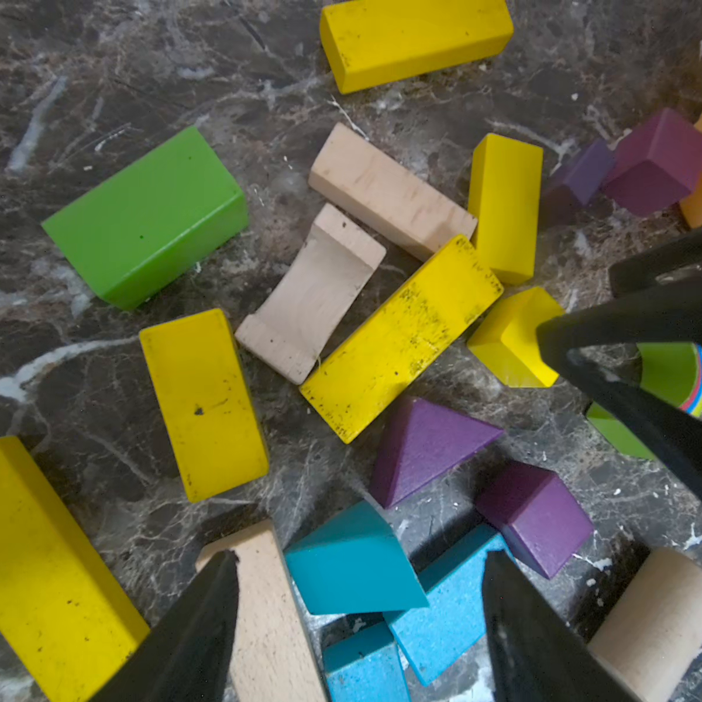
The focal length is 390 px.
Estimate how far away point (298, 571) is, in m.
0.160
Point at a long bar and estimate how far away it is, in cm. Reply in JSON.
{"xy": [401, 337], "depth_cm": 16.0}
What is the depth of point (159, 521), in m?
0.156
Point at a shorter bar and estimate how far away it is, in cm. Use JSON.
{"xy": [203, 401], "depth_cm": 13.5}
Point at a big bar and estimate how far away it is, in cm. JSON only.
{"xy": [20, 559], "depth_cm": 13.2}
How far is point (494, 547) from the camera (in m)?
0.168
